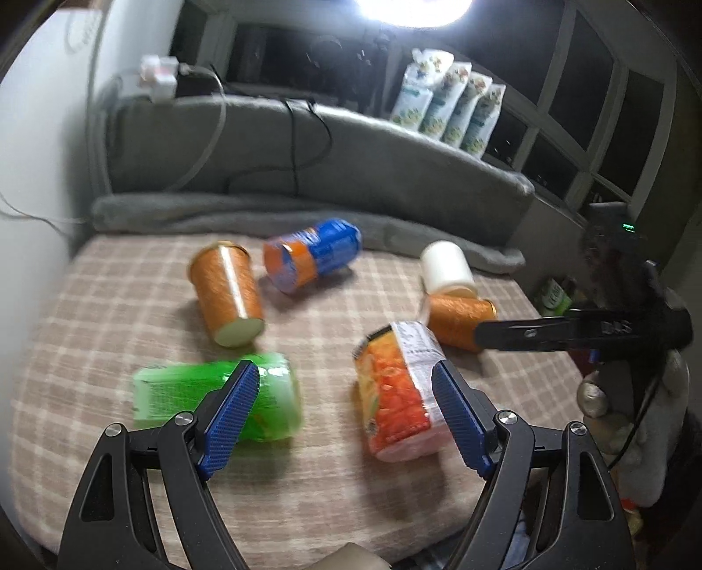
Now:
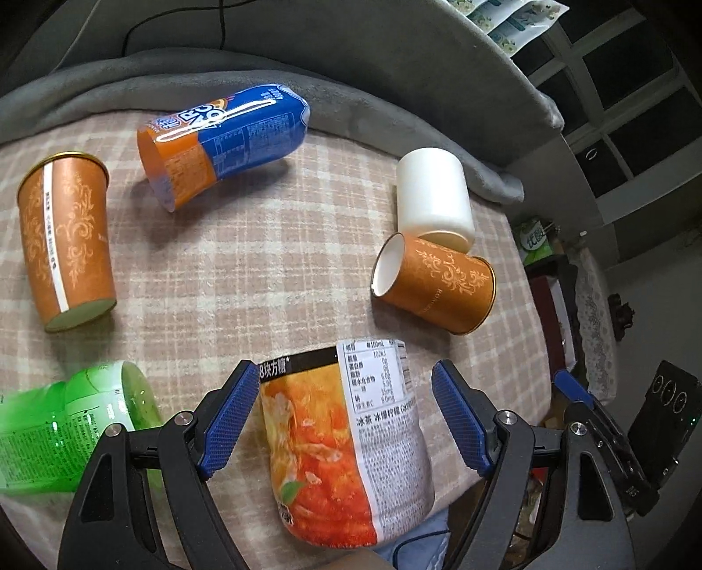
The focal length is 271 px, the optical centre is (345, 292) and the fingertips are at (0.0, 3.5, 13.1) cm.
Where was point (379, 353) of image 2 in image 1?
[413, 326]
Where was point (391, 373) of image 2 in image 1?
[421, 334]
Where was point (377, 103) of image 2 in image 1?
[399, 222]
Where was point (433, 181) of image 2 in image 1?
[441, 260]
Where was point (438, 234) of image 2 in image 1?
[451, 291]
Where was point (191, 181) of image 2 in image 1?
[305, 272]
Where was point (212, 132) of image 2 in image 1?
[314, 246]
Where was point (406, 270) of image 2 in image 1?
[433, 310]
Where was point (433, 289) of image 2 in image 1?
[452, 318]
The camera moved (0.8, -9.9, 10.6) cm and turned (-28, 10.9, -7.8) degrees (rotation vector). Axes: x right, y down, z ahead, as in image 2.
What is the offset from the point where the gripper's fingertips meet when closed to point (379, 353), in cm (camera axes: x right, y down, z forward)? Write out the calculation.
Match in image 1: (413, 326)
Lens distortion: small
Corrected for the turn = (413, 326) rotated by (28, -10.9, 7.8) degrees = (365, 196)
Parallax in y = 196 − 353 = -157 px
Pixels from centre = 196 − 292 = -96 px
Depth = (focal length × move down − pixels from centre × move ahead) ÷ parallax = (271 × (-9.9) − (-96) × 10.6) ÷ (-157) = (-2682.9 − (-1017.6)) ÷ (-157) = -1665.3 ÷ (-157) = 10.6 cm
Right of the camera = (x − centre x) × depth ÷ focal length = (379 − 345) × 10.6 ÷ 271 = 1.3 cm
Down from the camera = (y − centre y) × depth ÷ focal length = (353 − 292) × 10.6 ÷ 271 = 2.4 cm
Offset = (right, down, depth) − fingertips = (1.3, 2.4, 10.6) − (0.0, 3.5, 13.1) = (1.3, -1.1, -2.5) cm
Between the fingers? maybe
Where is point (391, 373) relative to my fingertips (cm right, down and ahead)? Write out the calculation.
Match in image 1: (421, 334)
Lens distortion: small
Corrected for the turn = (421, 334) rotated by (28, -10.9, 7.8) degrees = (371, 205)
Parallax in y = 205 − 373 = -168 px
Pixels from centre = 205 − 292 = -87 px
Depth = (focal length × move down − pixels from centre × move ahead) ÷ parallax = (271 × (-9.9) − (-87) × 10.6) ÷ (-168) = (-2682.9 − (-922.2)) ÷ (-168) = -1760.7 ÷ (-168) = 10.5 cm
Right of the camera ≈ 1.8 cm
Down from the camera ≈ 3.3 cm
Offset = (right, down, depth) − fingertips = (1.8, 3.3, 10.5) − (0.0, 3.5, 13.1) = (1.8, -0.2, -2.6) cm
Between the fingers? yes
